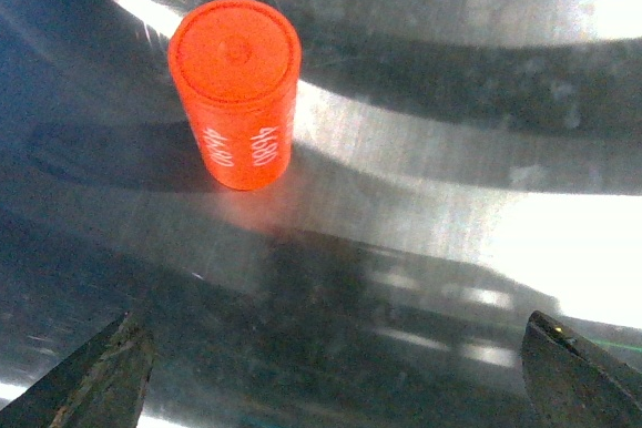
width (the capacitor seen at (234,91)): 5 cm.
